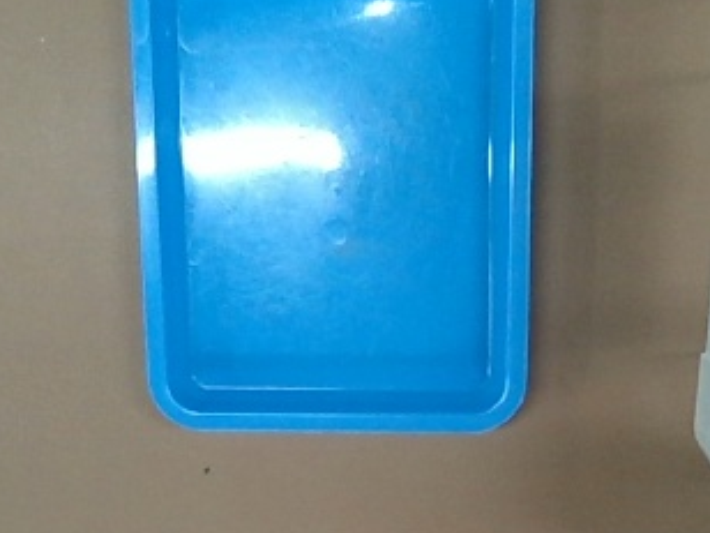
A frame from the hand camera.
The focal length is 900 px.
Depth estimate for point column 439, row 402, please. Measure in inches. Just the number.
24.6

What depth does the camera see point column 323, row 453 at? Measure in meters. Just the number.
0.648

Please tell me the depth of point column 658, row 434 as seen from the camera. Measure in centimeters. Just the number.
62.5

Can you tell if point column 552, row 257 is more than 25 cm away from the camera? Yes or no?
yes

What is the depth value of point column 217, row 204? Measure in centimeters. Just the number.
64.3

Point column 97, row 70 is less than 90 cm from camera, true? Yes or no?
yes

